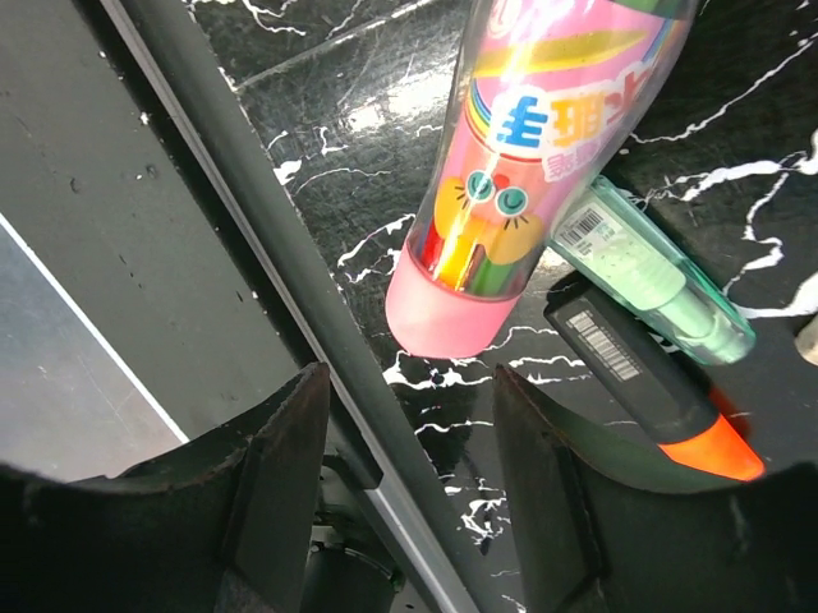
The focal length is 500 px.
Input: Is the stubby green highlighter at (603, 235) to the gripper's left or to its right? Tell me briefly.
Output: right
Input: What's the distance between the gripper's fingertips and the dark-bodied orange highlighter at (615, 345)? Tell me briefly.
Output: Approximately 3.2 in.
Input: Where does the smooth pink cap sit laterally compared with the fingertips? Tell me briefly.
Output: Roughly 0.4 in to the right.
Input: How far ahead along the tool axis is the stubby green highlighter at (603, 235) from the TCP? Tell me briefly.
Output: 1.5 in in the pointing direction.
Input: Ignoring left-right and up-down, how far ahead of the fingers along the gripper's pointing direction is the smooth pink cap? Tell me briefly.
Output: Around 0.8 in to go.
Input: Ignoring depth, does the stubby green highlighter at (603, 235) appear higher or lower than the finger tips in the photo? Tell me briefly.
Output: In the photo, the stubby green highlighter at (603, 235) appears higher than the finger tips.
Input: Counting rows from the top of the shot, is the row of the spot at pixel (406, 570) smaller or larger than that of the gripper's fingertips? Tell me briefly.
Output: The row number is larger for the spot at pixel (406, 570).
